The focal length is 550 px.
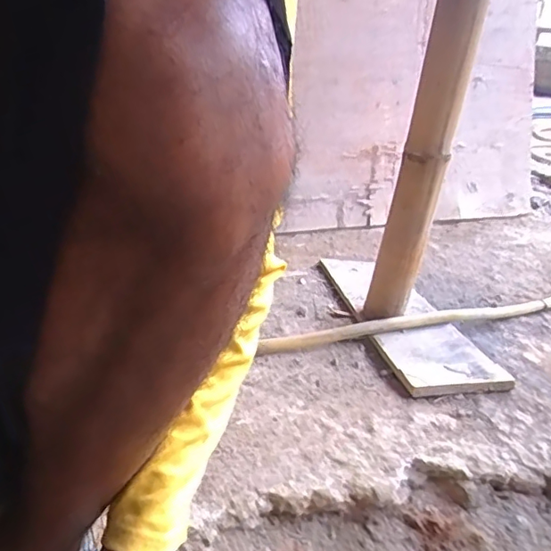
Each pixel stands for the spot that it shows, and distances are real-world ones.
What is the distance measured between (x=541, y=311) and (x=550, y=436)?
46.3 cm

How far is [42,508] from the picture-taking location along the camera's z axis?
34.9cm

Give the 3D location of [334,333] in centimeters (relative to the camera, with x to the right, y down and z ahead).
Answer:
(9.8, 9.5, 91.2)

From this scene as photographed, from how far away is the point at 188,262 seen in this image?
0.655 ft

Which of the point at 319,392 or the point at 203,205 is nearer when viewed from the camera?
the point at 203,205

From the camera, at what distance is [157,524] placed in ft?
1.12

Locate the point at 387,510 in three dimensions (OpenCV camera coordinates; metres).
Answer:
(0.124, 0.260, 0.611)

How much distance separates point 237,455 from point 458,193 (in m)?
1.45

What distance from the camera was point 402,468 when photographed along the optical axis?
24.98 inches

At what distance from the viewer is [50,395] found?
0.26m

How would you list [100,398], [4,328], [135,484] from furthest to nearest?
[135,484] → [100,398] → [4,328]

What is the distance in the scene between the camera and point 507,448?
68.5cm

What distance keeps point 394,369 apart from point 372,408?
4.17 inches

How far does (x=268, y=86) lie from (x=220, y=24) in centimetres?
2.5

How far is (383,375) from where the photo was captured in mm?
815

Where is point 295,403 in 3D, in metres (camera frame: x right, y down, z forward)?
(0.027, 0.170, 0.736)

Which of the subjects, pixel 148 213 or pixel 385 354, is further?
pixel 385 354

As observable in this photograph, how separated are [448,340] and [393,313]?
9.9cm

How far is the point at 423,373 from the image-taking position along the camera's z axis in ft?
2.65

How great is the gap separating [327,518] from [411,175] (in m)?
0.51

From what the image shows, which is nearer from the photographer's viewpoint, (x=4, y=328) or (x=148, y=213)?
(x=148, y=213)

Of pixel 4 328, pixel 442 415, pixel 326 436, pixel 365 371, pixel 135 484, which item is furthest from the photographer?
pixel 365 371

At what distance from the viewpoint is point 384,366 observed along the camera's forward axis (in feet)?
2.73
